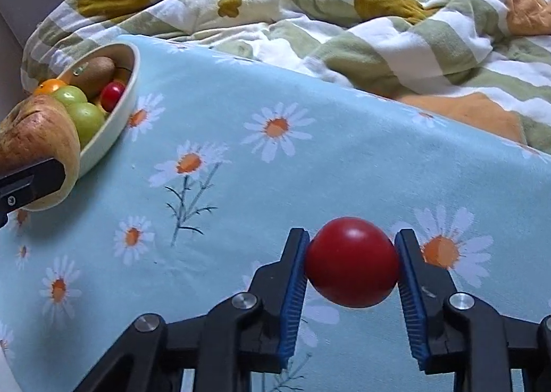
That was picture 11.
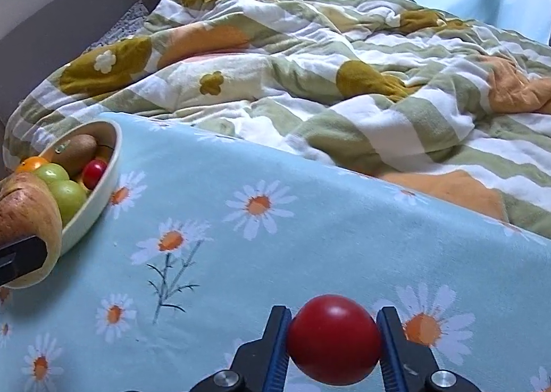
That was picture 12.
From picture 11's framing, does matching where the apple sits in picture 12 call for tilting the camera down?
no
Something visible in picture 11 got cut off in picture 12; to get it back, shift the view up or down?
down
